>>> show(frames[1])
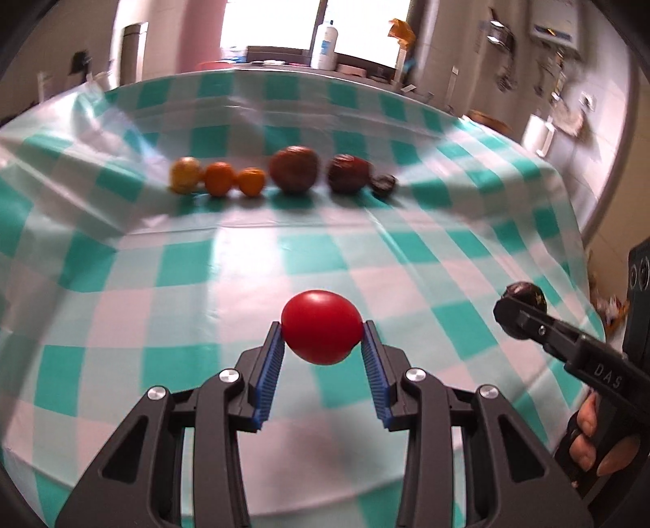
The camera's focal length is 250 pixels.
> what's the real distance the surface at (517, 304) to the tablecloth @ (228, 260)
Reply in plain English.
Just about 22.4 cm.
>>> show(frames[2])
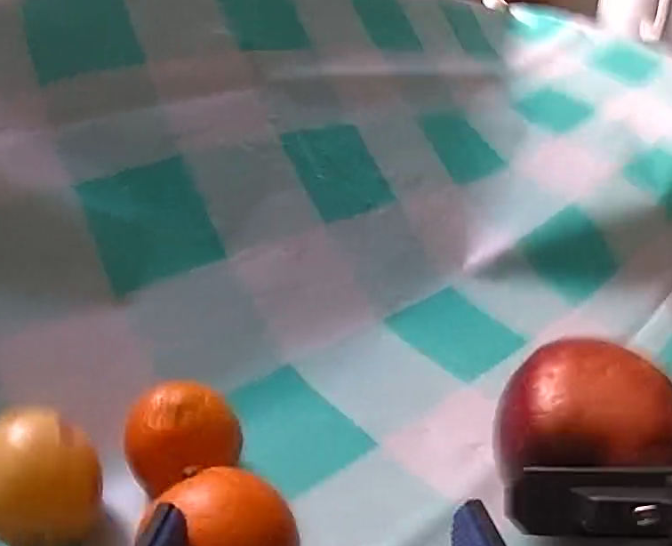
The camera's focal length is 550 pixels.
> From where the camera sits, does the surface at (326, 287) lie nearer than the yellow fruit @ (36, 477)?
no
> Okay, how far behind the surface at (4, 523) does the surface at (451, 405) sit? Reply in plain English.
It's 9.4 cm deeper.
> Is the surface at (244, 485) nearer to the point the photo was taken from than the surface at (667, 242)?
yes
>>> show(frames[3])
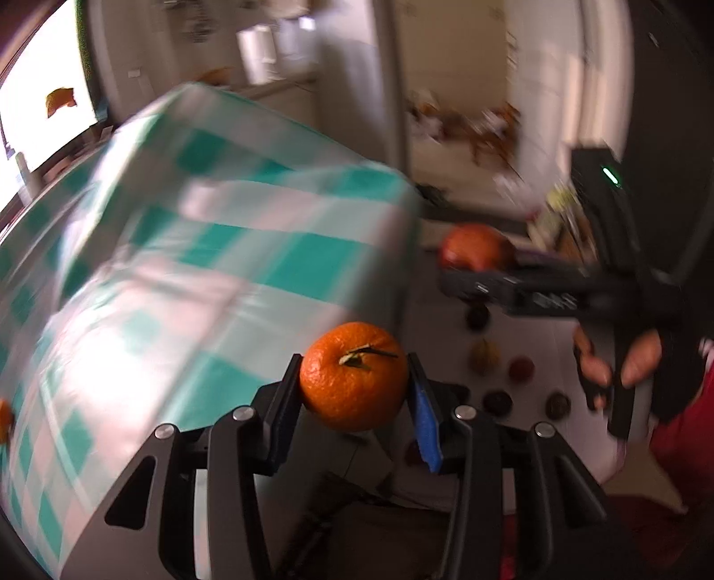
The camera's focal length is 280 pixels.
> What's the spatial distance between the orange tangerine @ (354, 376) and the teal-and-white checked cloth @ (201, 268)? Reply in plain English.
roughly 17.0 cm
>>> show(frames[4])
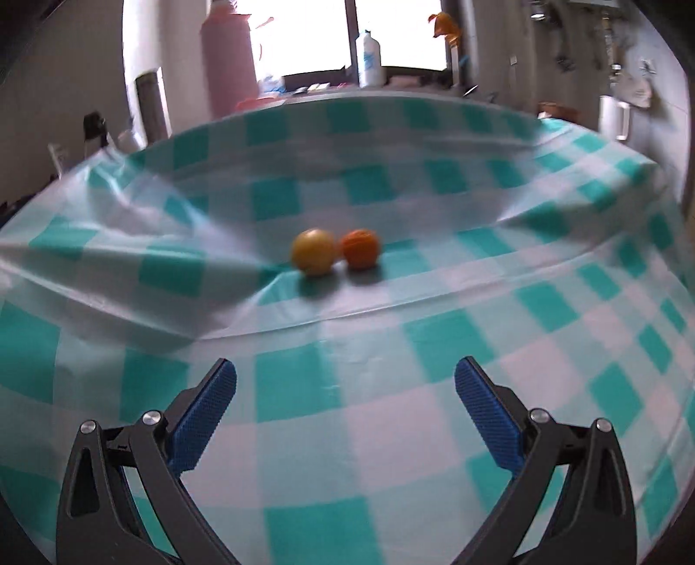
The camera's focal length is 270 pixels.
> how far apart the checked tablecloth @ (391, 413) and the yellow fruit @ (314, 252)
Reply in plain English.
Estimated: 15.5 cm.
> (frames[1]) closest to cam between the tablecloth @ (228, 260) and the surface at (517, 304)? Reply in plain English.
Should be the surface at (517, 304).
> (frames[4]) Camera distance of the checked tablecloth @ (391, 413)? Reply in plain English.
Around 14.8 cm.
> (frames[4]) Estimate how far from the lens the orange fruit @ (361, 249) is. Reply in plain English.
25.5 cm or so.
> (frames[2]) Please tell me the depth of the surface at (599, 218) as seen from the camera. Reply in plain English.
It's 32.7 cm away.
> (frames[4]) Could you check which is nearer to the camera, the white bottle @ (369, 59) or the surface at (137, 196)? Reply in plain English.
The surface at (137, 196), it seems.
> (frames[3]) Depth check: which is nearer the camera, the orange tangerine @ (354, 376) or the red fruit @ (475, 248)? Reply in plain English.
It's the orange tangerine.
